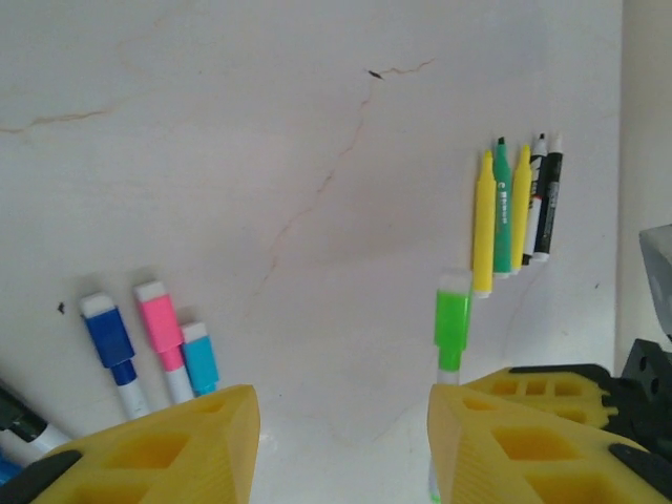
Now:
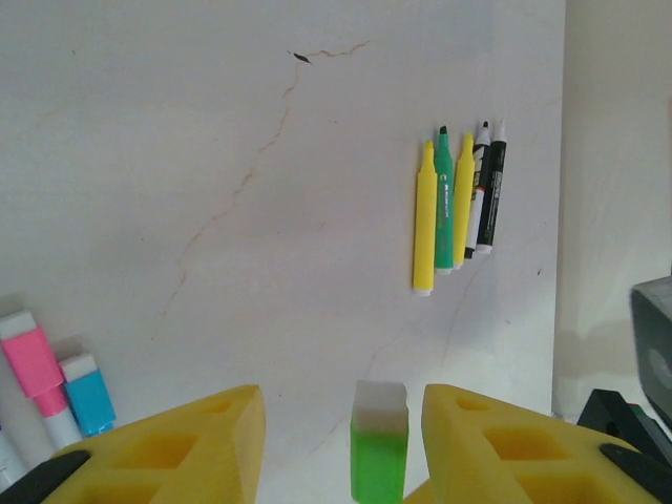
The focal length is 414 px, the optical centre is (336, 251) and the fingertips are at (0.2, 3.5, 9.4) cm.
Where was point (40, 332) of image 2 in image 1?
[168, 298]
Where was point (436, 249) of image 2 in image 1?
[494, 253]
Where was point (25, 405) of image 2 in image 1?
[154, 358]
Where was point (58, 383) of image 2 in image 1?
[178, 343]
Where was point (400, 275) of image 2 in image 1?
[460, 276]
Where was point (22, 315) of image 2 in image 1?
[156, 283]
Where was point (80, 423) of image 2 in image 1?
[192, 380]
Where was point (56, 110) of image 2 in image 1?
[184, 119]
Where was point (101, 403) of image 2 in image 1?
[208, 365]
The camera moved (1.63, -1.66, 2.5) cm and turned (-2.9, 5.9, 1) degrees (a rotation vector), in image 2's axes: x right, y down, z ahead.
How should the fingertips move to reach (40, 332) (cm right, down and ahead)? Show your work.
Match in image 1: (168, 298)
Lens distortion: small
Corrected for the turn = (168, 298) rotated by (2.9, -5.9, -1) degrees = (118, 282)
Disparity in x = 118 - 40 = 78 px
Pixels from centre = 118 - 336 = -218 px
Depth = (focal length × move right - pixels from centre × move ahead) / disparity = (414 × 1.63 - (-218) × 2.5) / 78 = (674.82 - (-545)) / 78 = 1219.82 / 78 = 15.6 cm
Right of the camera ≈ -11.3 cm
Down from the camera ≈ 3.1 cm
Offset = (right, down, depth) - fingertips = (-11.3, 3.1, 15.6) - (0.2, 3.5, 9.4) = (-11.5, -0.4, 6.2) cm
Between the fingers? no
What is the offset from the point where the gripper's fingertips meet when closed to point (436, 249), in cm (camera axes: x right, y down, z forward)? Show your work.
Match in image 1: (494, 253)
Lens distortion: small
Corrected for the turn = (494, 253) rotated by (2.9, -5.9, -1) degrees = (447, 230)
Disparity in y = 230 - 249 = -19 px
Pixels from centre = 230 - 251 = -21 px
Depth = (focal length × move down - pixels from centre × move ahead) / disparity = (414 × (-1.66) - (-21) × 2.5) / (-19) = (-687.24 - (-52.5)) / (-19) = -634.74 / (-19) = 33.4 cm
Right of the camera = (x - centre x) × depth / focal length = (436 - 336) × 33.4 / 414 = 8.1 cm
Down from the camera = (y - centre y) × depth / focal length = (249 - 251) × 33.4 / 414 = -0.2 cm
Offset = (right, down, depth) - fingertips = (8.1, -0.2, 33.4) - (0.2, 3.5, 9.4) = (7.9, -3.7, 24.0) cm
Between the fingers? no
